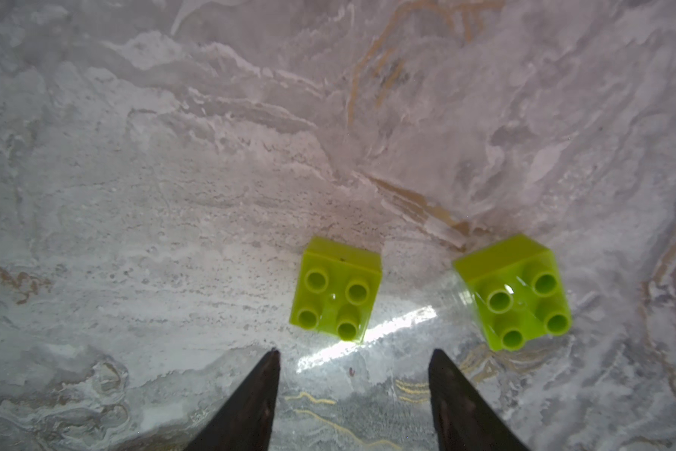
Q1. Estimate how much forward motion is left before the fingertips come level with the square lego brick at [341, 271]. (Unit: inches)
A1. 0.7 inches

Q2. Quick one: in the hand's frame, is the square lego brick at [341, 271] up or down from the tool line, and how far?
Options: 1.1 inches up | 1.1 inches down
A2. 1.1 inches up

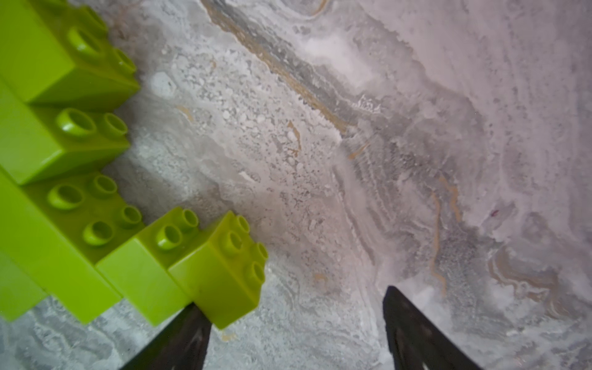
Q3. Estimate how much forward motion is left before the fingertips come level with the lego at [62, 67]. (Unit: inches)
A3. 0.3 inches

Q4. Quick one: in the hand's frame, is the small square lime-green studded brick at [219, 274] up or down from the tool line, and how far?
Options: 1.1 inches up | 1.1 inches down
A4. 1.1 inches up

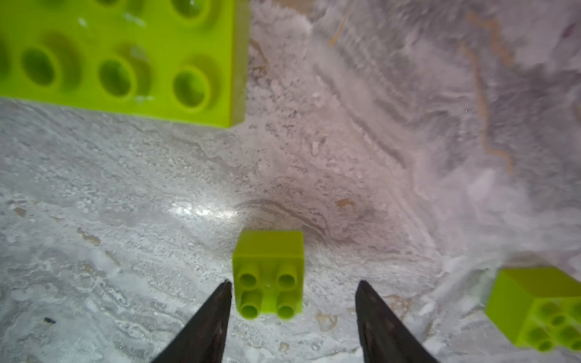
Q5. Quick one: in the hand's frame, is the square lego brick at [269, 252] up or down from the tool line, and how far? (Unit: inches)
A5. 0.8 inches up

